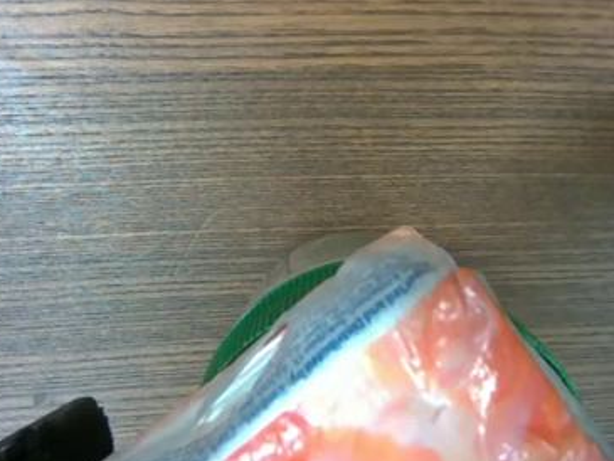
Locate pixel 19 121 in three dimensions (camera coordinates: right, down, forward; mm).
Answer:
(-79, -30, 164)

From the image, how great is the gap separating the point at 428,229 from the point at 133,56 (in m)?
0.098

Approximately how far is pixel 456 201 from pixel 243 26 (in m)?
0.080

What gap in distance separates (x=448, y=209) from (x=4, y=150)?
127mm

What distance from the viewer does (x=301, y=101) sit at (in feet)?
0.525

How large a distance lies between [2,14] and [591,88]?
170mm

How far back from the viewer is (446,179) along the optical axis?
6.30 inches

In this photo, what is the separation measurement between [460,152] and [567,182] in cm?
3.5

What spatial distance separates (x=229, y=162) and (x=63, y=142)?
0.152ft

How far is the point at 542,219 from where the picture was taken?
0.524 ft

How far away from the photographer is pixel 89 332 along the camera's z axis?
16.7 cm

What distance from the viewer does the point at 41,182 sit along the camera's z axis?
16.5cm

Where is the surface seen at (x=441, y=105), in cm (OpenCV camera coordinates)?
(4.0, -3.7, 15.8)

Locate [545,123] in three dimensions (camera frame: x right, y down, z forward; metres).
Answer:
(0.072, -0.032, 0.157)

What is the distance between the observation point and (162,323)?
0.546ft

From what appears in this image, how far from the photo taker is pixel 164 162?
16.3 centimetres

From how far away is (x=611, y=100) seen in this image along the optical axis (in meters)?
0.156

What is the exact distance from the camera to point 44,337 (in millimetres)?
168
